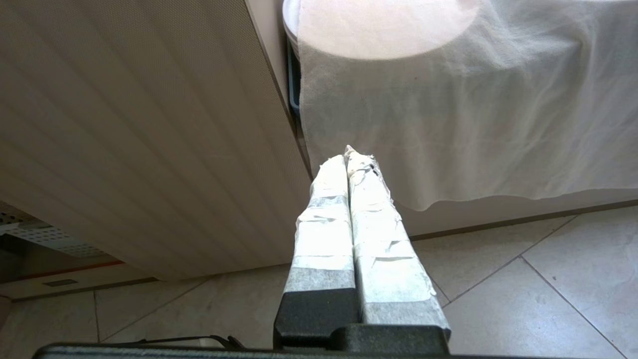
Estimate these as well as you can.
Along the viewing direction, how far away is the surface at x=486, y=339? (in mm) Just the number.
593
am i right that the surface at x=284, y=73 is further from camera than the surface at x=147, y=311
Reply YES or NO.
NO
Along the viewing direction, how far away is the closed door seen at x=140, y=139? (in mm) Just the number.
360
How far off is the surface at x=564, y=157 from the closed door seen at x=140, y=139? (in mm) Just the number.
570
